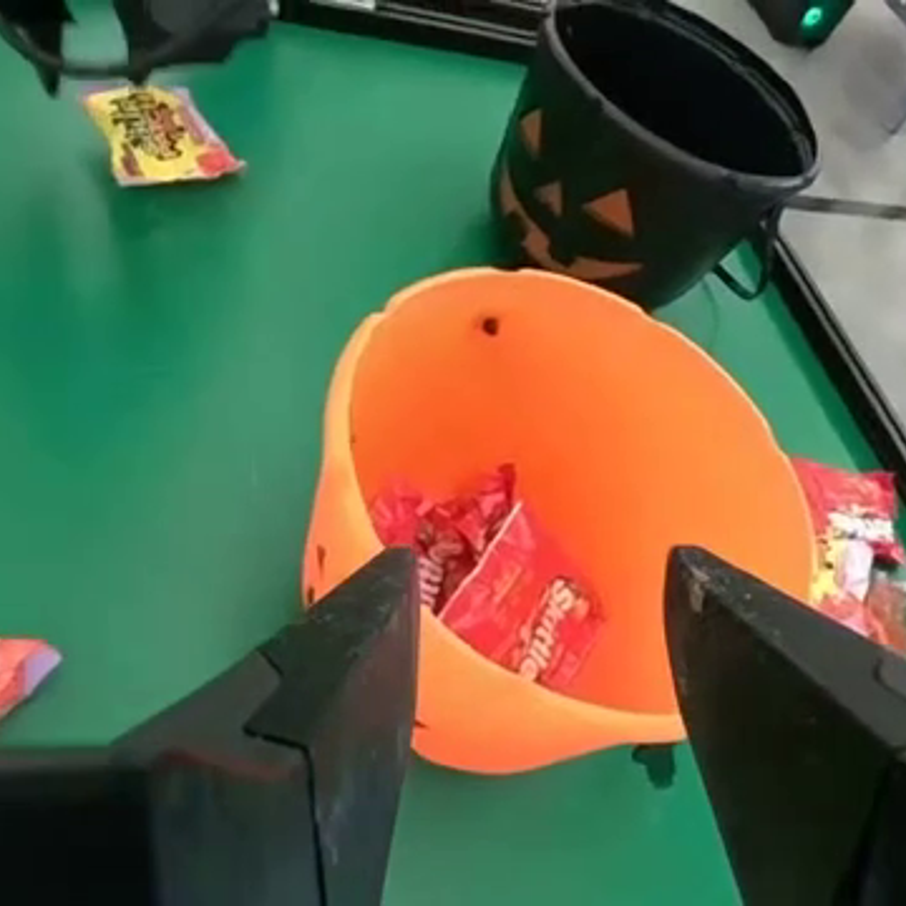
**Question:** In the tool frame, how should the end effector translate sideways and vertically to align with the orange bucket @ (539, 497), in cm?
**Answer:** 2.2 centimetres right / 9.7 centimetres down.

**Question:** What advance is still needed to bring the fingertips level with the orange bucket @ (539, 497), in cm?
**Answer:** 25.2 centimetres.

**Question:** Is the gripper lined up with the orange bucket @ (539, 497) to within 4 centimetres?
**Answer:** Nope.

